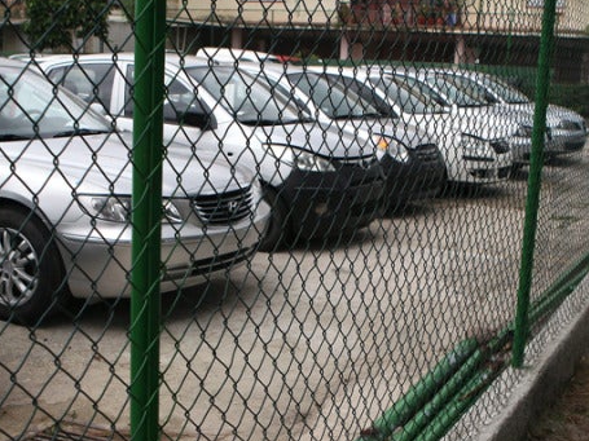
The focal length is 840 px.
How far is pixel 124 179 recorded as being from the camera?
481 centimetres

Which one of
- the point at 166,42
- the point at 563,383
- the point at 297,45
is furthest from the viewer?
the point at 563,383

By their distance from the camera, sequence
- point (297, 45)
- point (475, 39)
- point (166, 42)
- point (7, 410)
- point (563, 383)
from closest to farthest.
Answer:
point (166, 42)
point (297, 45)
point (475, 39)
point (7, 410)
point (563, 383)

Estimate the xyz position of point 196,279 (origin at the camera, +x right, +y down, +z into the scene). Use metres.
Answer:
(-0.60, 0.36, 5.15)

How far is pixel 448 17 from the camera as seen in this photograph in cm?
301

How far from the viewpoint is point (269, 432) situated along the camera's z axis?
417 cm

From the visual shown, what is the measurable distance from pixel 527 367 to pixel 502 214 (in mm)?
788

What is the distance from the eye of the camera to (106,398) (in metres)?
4.21

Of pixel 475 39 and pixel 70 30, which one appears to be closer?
pixel 70 30

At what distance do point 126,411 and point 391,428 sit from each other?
1484mm

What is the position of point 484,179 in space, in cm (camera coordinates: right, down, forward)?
(89, -19, 390)

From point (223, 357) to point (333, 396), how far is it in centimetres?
184

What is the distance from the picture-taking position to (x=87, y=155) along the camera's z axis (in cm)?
471

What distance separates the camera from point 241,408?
4366 millimetres

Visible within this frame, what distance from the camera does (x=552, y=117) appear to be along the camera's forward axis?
15.1 feet

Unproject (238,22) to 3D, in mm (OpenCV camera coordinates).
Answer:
(-125, -444, 1865)

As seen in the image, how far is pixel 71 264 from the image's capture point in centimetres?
163

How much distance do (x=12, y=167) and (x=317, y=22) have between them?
3.56 feet

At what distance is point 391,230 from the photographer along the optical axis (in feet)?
10.7

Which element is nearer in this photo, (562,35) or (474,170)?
(474,170)

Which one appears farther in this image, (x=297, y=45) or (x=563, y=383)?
(x=563, y=383)

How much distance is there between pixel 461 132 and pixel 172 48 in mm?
1894

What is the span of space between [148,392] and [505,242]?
117 inches
